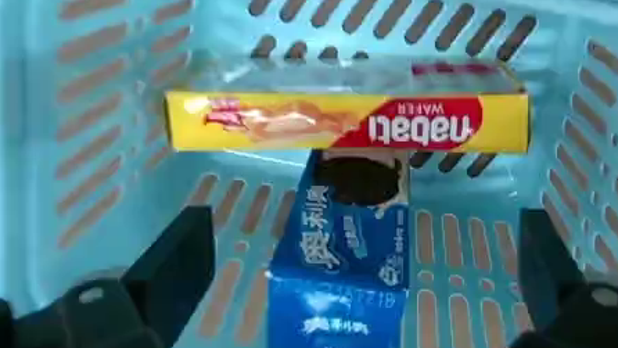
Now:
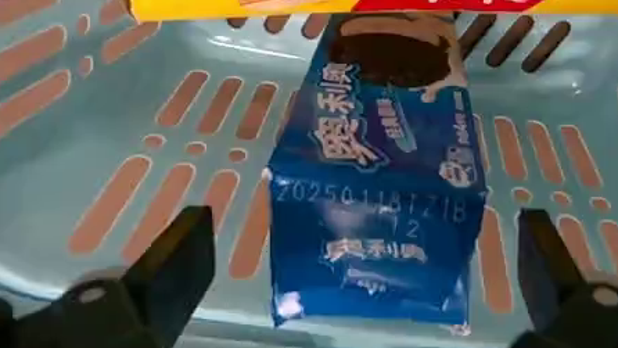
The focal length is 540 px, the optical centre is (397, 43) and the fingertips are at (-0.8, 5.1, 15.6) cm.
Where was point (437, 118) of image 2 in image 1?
[383, 231]
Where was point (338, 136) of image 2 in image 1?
[315, 246]
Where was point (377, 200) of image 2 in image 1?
[337, 293]
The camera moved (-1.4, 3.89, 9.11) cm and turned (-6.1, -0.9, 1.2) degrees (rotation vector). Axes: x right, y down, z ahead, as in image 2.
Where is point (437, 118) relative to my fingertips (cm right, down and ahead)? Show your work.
Match in image 1: (383, 231)
Lens distortion: small
With the camera's turn undone = (383, 231) rotated by (6.1, 0.9, -1.2) degrees = (395, 169)
Parallax in y = 169 - 118 = 51 px
Pixels from centre = 169 - 43 = 126 px
Depth = (focal length · move down - pixels from centre · move ahead) / parallax = (540 · 3.89 - 126 · 9.11) / 51 = (2100.6 - 1147.86) / 51 = 952.74 / 51 = 18.7 cm
Right of the camera = (x - centre x) · depth / focal length = (437 - 397) · 18.7 / 540 = 1.4 cm
Down from the camera = (y - centre y) · depth / focal length = (118 - 43) · 18.7 / 540 = 2.6 cm
Offset = (right, down, depth) - fingertips = (1.4, 2.6, 18.7) - (-0.8, 5.1, 15.6) = (2.2, -2.5, 3.1) cm
Is that point where the fingertips would close? no
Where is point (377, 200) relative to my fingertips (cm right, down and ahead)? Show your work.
Match in image 1: (337, 293)
Lens distortion: small, but there's too little parallax to triangulate reliably
Estimated depth ≈ 14.2 cm
Right of the camera = (x - centre x) · depth / focal length = (377 - 397) · 14.2 / 540 = -0.5 cm
Down from the camera = (y - centre y) · depth / focal length = (200 - 43) · 14.2 / 540 = 4.1 cm
Offset = (right, down, depth) - fingertips = (-0.5, 4.1, 14.2) - (-0.8, 5.1, 15.6) = (0.3, -1.0, -1.4) cm
Is that point where the fingertips would close? maybe
